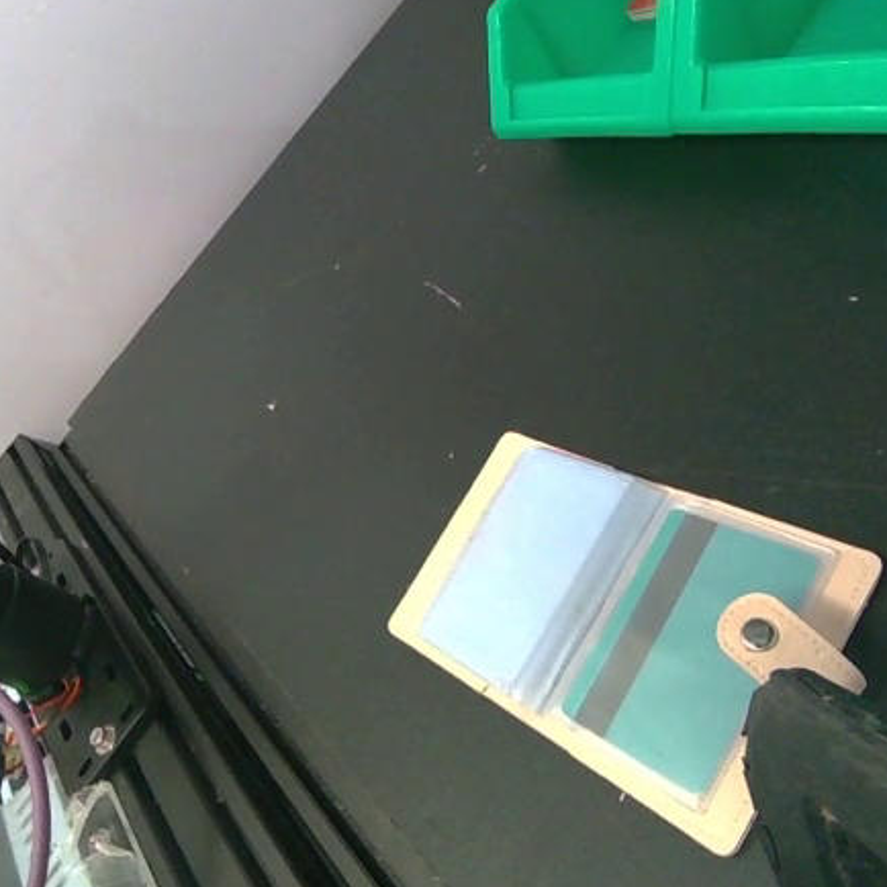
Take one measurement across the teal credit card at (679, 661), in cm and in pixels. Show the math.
Actual size: about 8.6 cm
Endpoints: (631, 756), (747, 530)
Size in the image = sqrt((747 - 631)^2 + (756 - 530)^2) = 254 px
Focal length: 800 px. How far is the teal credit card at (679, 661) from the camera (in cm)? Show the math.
Depth = focal length * actual size / size in the image = 800 * 8.6 / 254 = 27.1 cm
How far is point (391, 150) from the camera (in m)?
0.593
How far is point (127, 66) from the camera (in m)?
0.692
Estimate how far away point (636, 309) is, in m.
0.364
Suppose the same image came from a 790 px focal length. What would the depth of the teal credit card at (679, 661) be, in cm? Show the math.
Depth = focal length * actual size / size in the image = 790 * 8.6 / 254 = 26.7 cm
